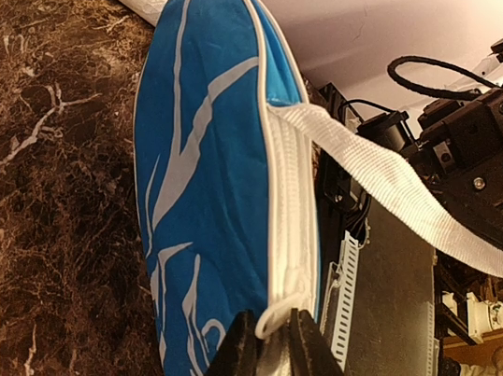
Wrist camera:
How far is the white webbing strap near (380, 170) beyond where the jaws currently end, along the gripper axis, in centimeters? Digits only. 3.0
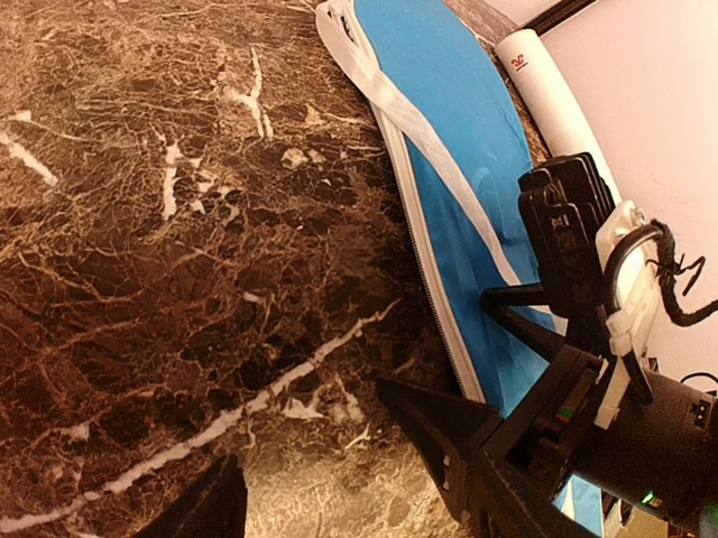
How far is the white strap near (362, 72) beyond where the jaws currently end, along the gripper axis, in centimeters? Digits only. 19.2
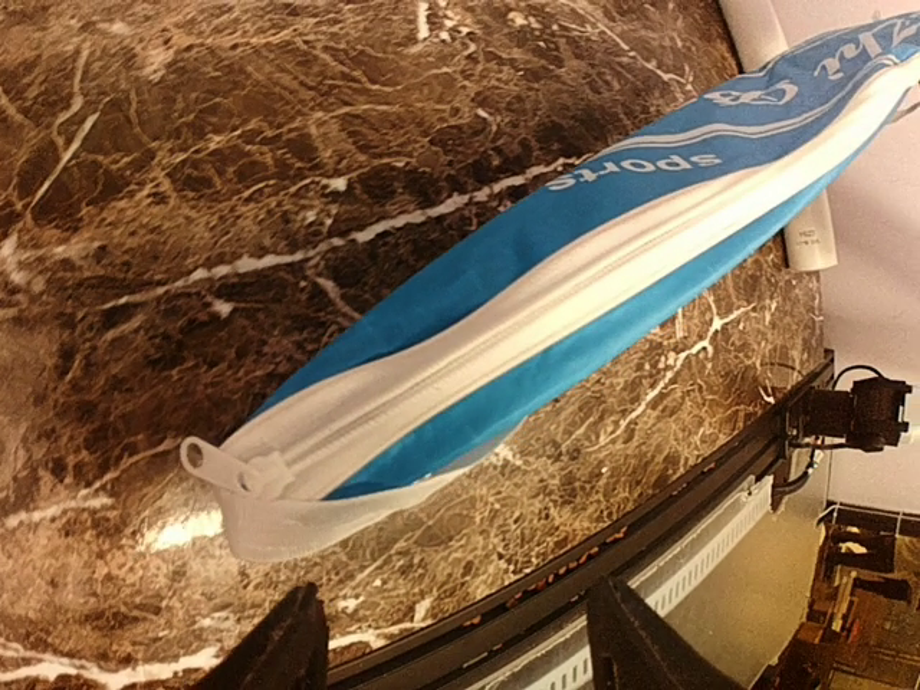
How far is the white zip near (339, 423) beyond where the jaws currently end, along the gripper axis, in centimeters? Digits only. 4.2
